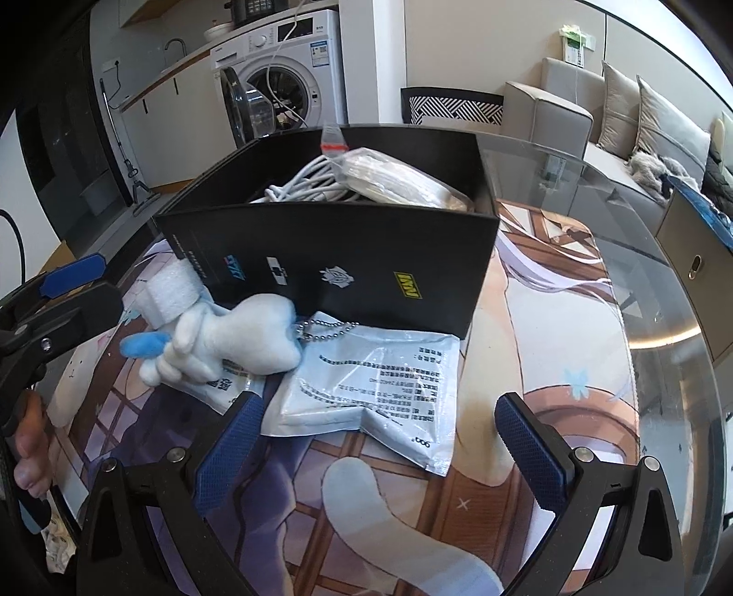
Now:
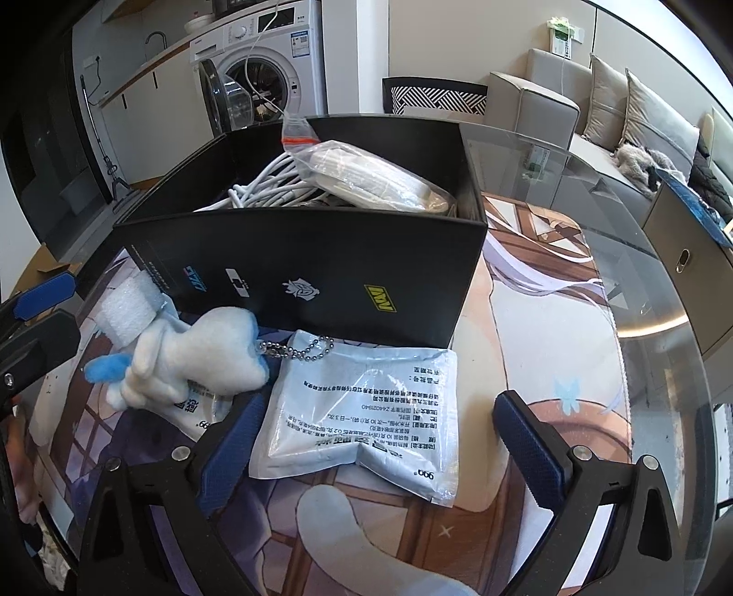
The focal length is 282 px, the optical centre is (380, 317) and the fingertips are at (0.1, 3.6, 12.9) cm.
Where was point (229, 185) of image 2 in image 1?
[264, 186]
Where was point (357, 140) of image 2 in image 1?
[384, 148]
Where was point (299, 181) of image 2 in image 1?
[332, 183]
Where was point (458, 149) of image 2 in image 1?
[476, 158]
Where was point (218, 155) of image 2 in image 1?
[252, 158]
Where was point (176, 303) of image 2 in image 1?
[211, 292]
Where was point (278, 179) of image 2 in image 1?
[312, 181]
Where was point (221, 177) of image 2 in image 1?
[255, 179]
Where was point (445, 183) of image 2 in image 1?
[464, 189]
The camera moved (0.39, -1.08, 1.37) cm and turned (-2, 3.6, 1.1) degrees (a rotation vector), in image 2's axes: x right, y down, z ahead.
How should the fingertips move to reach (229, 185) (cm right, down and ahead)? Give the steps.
In image 1: (264, 186)
Lens distortion: too large to triangulate
Estimated depth ~ 18.1 cm
Right of the camera ~ -11.9 cm
Down from the camera ~ -10.4 cm
From the fingertips = (right, down, depth) - fingertips = (-11.9, -10.4, 18.1) - (0.1, 3.6, 12.9) = (-12.0, -14.0, 5.2) cm
Would the fingertips close on that exact spot? no
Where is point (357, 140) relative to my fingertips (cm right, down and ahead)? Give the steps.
In image 1: (384, 148)
Lens distortion: too large to triangulate
Estimated depth ~ 15.7 cm
Right of the camera ~ -1.5 cm
Down from the camera ~ -11.5 cm
From the fingertips = (right, down, depth) - fingertips = (-1.5, -11.5, 15.7) - (0.1, 3.6, 12.9) = (-1.6, -15.1, 2.8) cm
Would the fingertips close on that exact spot? no
